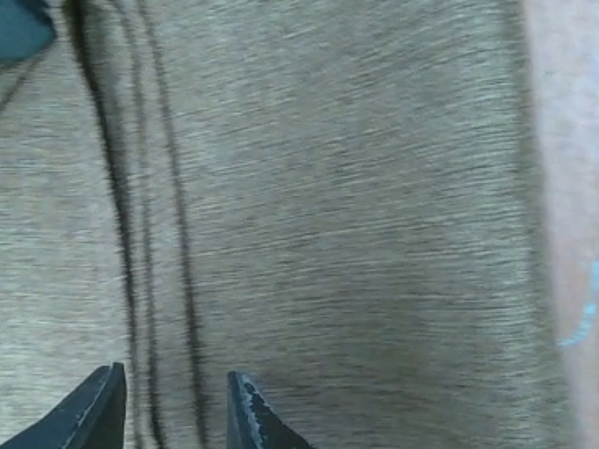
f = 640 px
**How far is it, along the gripper's heading, from the fingertips to the cloth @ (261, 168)?**
4.0 cm

**so is the cloth left of the tool tip or what
Answer yes or no.**
no

